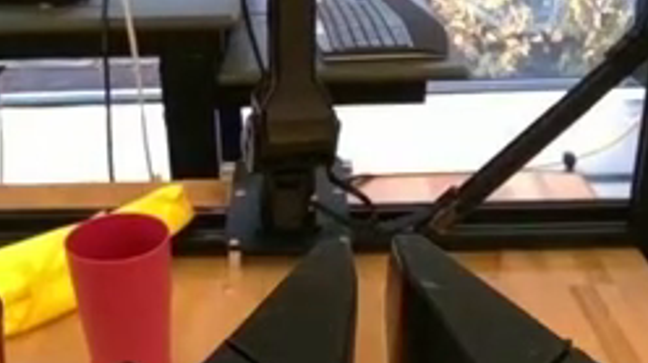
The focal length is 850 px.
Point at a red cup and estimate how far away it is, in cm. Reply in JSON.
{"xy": [121, 296], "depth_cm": 60.3}
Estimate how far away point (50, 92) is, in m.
3.323
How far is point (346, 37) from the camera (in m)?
1.300
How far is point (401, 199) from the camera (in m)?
0.919
